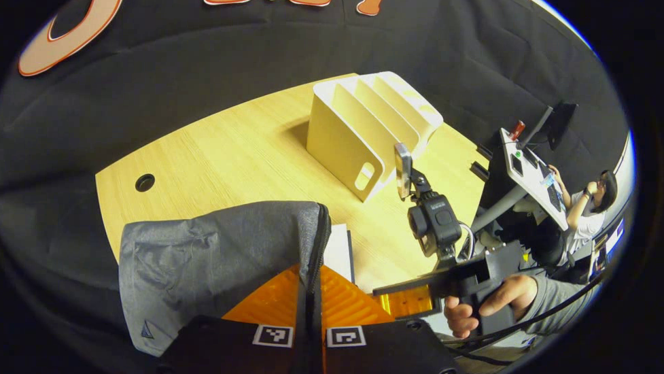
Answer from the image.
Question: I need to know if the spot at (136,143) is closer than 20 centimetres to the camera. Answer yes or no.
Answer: no

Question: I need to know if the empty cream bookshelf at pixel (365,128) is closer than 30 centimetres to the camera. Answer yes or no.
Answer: no

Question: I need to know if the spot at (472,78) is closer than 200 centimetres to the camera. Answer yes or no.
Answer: yes

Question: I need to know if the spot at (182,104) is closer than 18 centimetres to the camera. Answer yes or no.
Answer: no

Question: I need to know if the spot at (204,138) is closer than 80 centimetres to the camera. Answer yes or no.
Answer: yes

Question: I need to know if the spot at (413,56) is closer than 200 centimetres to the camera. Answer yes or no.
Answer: yes

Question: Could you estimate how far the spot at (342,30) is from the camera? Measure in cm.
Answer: 59.8 centimetres

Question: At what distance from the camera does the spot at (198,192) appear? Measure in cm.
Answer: 40.4 centimetres

